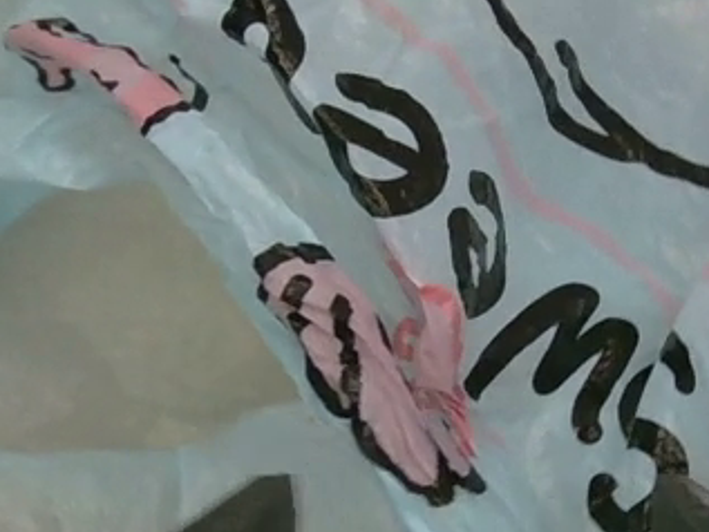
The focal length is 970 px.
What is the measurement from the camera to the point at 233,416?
0.281 meters

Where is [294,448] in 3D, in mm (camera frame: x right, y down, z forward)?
(-16, 52, 279)

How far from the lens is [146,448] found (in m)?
0.279

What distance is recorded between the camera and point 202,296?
285 millimetres

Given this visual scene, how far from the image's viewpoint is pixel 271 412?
0.923ft

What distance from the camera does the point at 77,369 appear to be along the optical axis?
0.934ft

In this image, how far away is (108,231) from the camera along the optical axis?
0.288 meters

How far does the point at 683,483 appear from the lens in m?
0.129

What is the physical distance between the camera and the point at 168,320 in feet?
0.931

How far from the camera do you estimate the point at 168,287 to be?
28.5 cm
